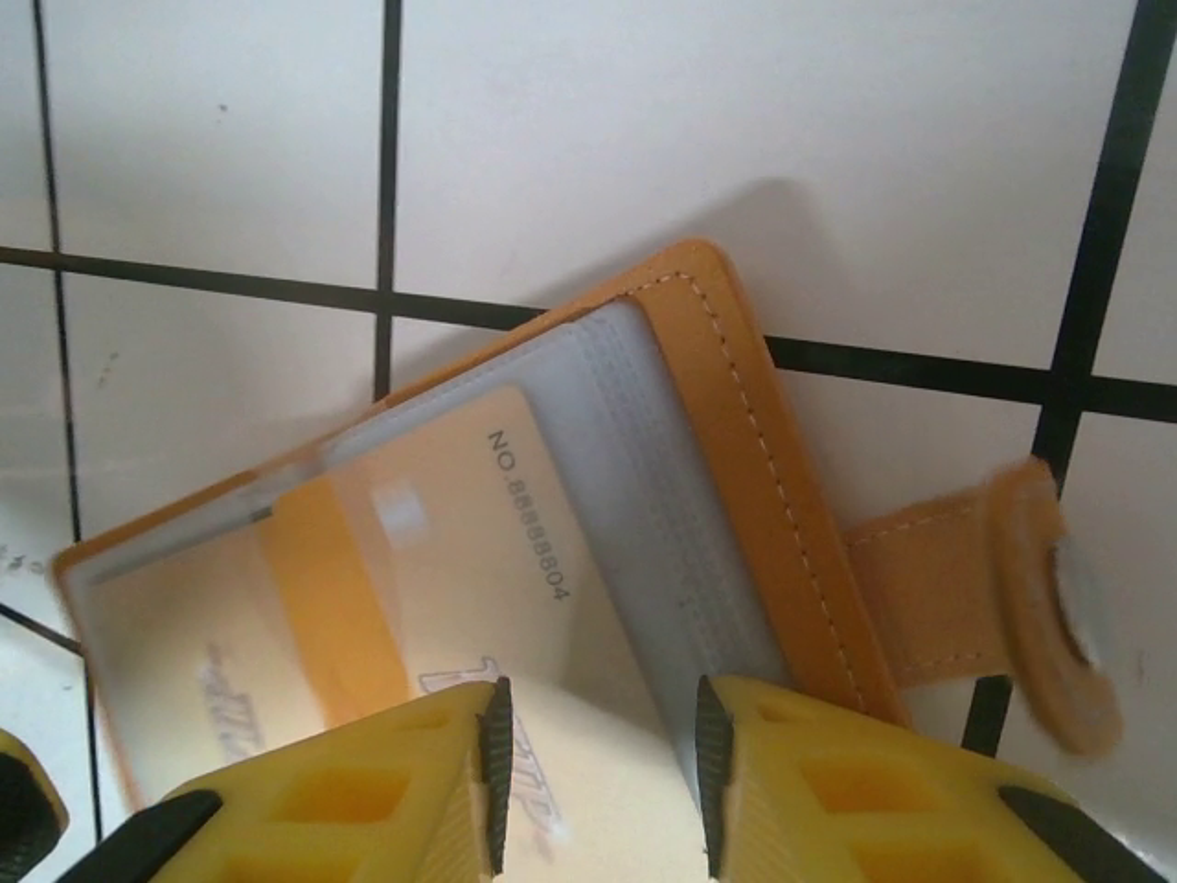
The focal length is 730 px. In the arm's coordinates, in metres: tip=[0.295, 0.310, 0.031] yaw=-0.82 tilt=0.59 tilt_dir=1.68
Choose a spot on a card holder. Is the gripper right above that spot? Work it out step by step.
Card holder: at (736, 458)
Where the gripper would land: (623, 698)
Error right in the picture: about 0.014 m
Error up in the picture: about 0.033 m
Picture right, in the arm's axes = (cos(yaw), sin(yaw)) = (cos(-0.82), sin(-0.82)) = (0.682, -0.731)
Picture up, in the arm's axes = (-sin(yaw), cos(yaw)) = (0.731, 0.682)
Move = error right * picture right + error up * picture up = 0.014 * (0.682, -0.731) + 0.033 * (0.731, 0.682) = (0.034, 0.012) m
Target = tip + move = (0.295, 0.310) + (0.034, 0.012) = (0.329, 0.322) m
Distance to move = sqrt(0.034^2 + 0.012^2) = 0.036 m
Lined up (within 0.02 m)? 0.036 >= 0.02, so no
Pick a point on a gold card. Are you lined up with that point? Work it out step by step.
Gold card: at (480, 534)
Where the gripper would land: (623, 698)
Error right in the picture: about -0.021 m
Error up in the picture: about 0.021 m
Picture right, in the arm's axes = (cos(yaw), sin(yaw)) = (cos(-0.82), sin(-0.82)) = (0.682, -0.731)
Picture up, in the arm's axes = (-sin(yaw), cos(yaw)) = (0.731, 0.682)
Move = error right * picture right + error up * picture up = -0.021 * (0.682, -0.731) + 0.021 * (0.731, 0.682) = (0.001, 0.030) m
Target = tip + move = (0.295, 0.310) + (0.001, 0.030) = (0.296, 0.340) m
Distance to move = sqrt(0.001^2 + 0.030^2) = 0.030 m
Lined up (within 0.02 m)? 0.030 >= 0.02, so no
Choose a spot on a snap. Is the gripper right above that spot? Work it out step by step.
Snap: at (1030, 589)
Where the gripper would land: (623, 698)
Error right in the picture: about 0.047 m
Error up in the picture: about 0.018 m
Picture right, in the arm's axes = (cos(yaw), sin(yaw)) = (cos(-0.82), sin(-0.82)) = (0.682, -0.731)
Picture up, in the arm's axes = (-sin(yaw), cos(yaw)) = (0.731, 0.682)
Move = error right * picture right + error up * picture up = 0.047 * (0.682, -0.731) + 0.018 * (0.731, 0.682) = (0.045, -0.022) m
Target = tip + move = (0.295, 0.310) + (0.045, -0.022) = (0.340, 0.288) m
Distance to move = sqrt(0.045^2 + (-0.022)^2) = 0.050 m
Lined up (within 0.02 m)? 0.050 >= 0.02, so no
